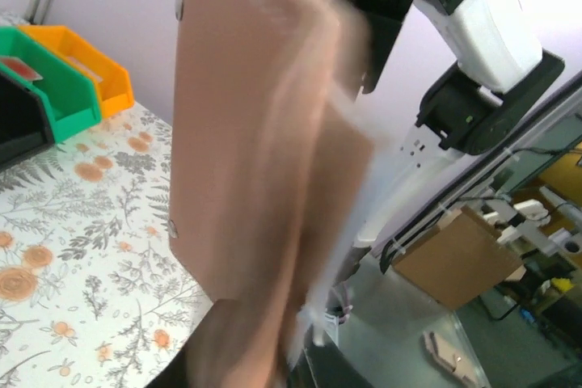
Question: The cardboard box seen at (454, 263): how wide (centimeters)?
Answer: 24 centimeters

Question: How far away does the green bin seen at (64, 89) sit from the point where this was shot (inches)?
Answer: 22 inches

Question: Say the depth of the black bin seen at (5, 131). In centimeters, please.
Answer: 47 centimeters

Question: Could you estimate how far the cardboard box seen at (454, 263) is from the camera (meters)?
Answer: 0.90 meters

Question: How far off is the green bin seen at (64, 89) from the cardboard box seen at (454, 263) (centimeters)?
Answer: 96 centimeters

